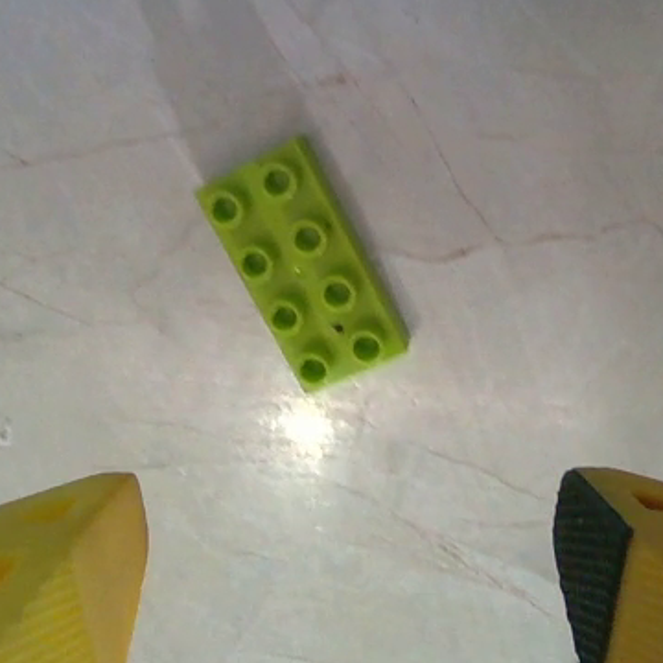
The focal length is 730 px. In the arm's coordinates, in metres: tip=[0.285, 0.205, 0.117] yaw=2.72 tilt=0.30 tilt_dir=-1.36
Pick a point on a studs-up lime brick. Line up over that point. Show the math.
Studs-up lime brick: pixel (302, 264)
Where the gripper would land: (420, 285)
Offset right in the picture ~ -0.030 m
Offset up in the picture ~ 0.008 m
Picture right, in the arm's axes = (cos(yaw), sin(yaw)) = (cos(2.72), sin(2.72)) = (-0.912, 0.409)
Picture up, in the arm's axes = (-sin(yaw), cos(yaw)) = (-0.409, -0.912)
Move = offset right * picture right + offset up * picture up = -0.030 * (-0.912, 0.409) + 0.008 * (-0.409, -0.912) = (0.024, -0.020) m
Target = tip + move = (0.285, 0.205) + (0.024, -0.020) = (0.309, 0.185) m
Length of the move = sqrt(0.024**2 + (-0.020)**2) = 0.031 m
Lined up to begin with (within 0.02 m)? 0.031 >= 0.02, so no
